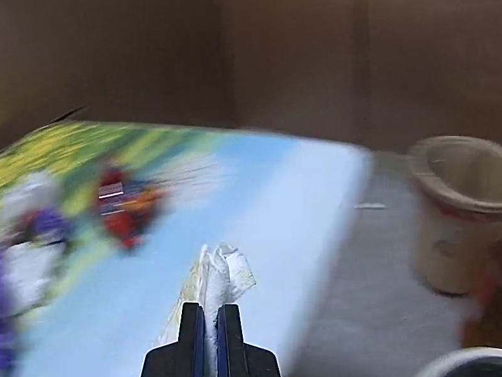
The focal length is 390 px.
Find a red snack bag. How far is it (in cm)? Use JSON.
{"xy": [127, 207], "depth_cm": 36.4}
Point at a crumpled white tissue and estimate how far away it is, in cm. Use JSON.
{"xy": [222, 275], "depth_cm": 13.2}
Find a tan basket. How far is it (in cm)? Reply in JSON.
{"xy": [463, 203], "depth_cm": 60.5}
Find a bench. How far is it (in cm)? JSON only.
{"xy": [263, 226], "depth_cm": 35.7}
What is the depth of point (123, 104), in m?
0.95
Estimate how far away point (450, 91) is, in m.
0.87
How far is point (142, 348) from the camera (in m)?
0.27
